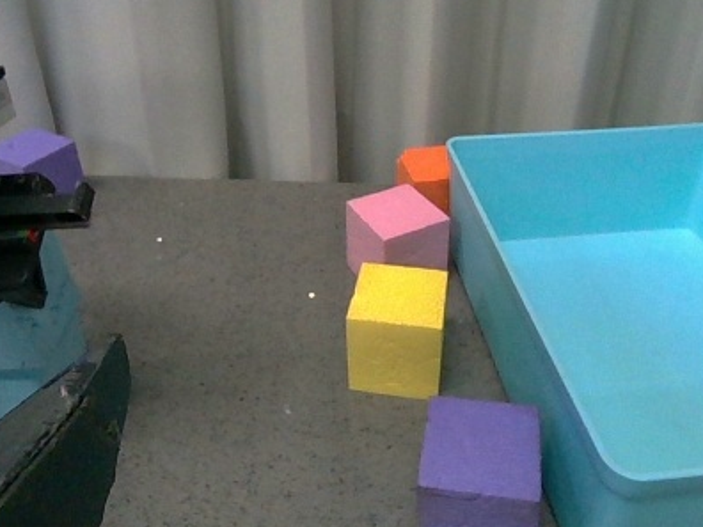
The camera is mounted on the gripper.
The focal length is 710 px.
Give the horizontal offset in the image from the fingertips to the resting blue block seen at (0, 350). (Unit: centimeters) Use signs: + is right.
-19.4
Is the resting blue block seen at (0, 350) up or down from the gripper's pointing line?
down
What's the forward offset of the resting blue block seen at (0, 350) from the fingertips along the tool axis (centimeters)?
20.8
